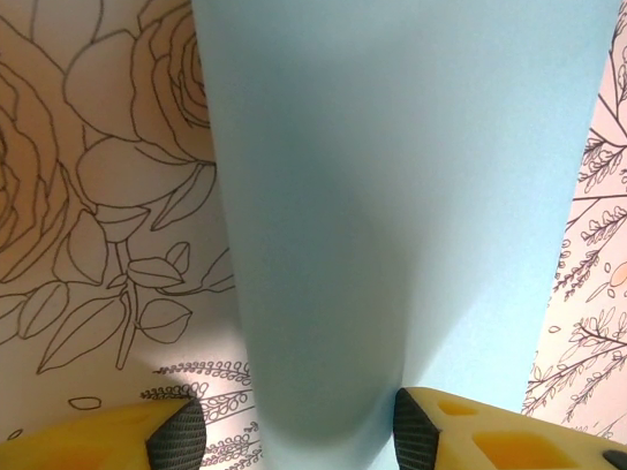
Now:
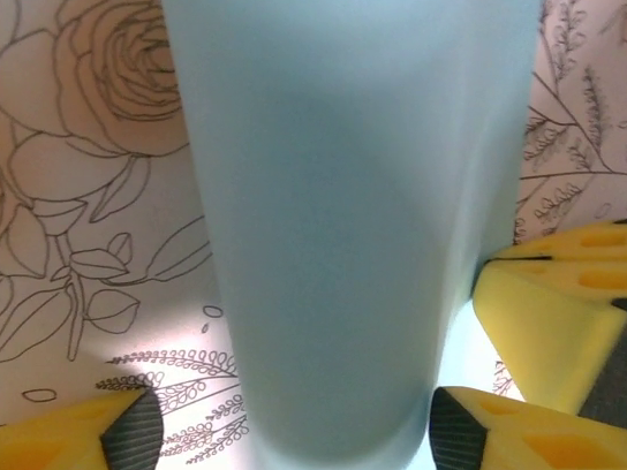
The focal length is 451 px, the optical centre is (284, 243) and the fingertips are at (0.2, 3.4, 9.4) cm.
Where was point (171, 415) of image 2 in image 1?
[211, 426]
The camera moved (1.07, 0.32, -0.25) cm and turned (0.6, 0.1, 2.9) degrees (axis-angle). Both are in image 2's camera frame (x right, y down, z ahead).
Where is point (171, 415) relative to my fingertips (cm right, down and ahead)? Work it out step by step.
Match in image 1: (211, 426)
Lens distortion: small
With the camera's turn undone = (211, 426) rotated by (-0.6, -0.1, -2.9) degrees = (219, 435)
Parallax in x = 219 - 171 = 48 px
Pixels from centre = 219 - 284 = -65 px
Depth = (focal length * move right - pixels from centre * move ahead) / parallax = (451 * 1.07 - (-65) * (-0.25)) / 48 = (482.57 - 16.25) / 48 = 466.32 / 48 = 9.7 cm
Right of the camera = (x - centre x) * depth / focal length = (171 - 284) * 9.7 / 451 = -2.4 cm
Down from the camera = (y - centre y) * depth / focal length = (415 - 243) * 9.7 / 451 = 3.7 cm
From the fingertips = (right, down, depth) - fingertips = (-2.4, 3.7, 9.7) - (0.2, 3.4, 9.4) = (-2.6, 0.3, 0.3) cm
Is that point where the fingertips would close? maybe
